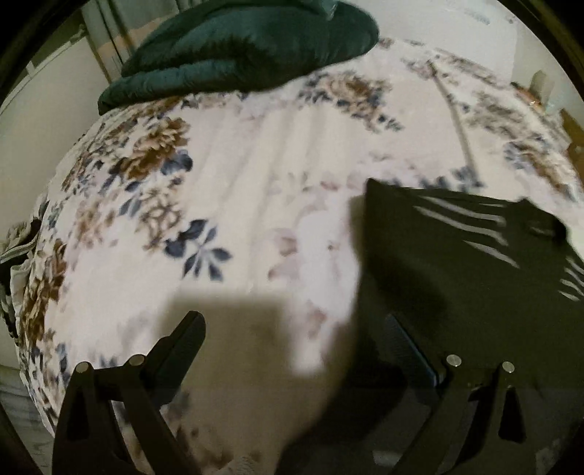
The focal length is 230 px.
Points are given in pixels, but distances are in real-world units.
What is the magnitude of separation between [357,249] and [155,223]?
22.7cm

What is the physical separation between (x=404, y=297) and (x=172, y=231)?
237 millimetres

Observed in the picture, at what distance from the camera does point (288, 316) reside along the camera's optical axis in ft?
0.580

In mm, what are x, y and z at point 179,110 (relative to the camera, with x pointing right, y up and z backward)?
(-224, 273, -343)

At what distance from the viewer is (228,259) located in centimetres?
20.3

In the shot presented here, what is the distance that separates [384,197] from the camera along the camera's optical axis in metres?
0.201

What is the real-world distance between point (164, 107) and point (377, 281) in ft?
1.717

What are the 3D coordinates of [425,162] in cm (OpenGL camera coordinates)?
(16.9, 10.9, -23.5)

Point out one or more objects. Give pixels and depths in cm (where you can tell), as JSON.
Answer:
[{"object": "dark green blanket", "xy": [248, 48]}, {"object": "floral bedspread", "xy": [256, 175], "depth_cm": 24.3}]

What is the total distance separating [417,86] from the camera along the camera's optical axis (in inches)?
13.24

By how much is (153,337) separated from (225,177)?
0.629 ft

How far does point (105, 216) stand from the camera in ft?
0.815

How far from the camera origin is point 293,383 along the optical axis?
150mm

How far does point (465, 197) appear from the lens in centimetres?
19.3

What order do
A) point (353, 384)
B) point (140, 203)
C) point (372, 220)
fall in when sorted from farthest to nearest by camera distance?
point (140, 203) → point (372, 220) → point (353, 384)

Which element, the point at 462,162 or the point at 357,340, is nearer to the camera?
the point at 357,340

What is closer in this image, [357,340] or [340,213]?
[357,340]

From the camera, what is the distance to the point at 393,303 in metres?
0.158
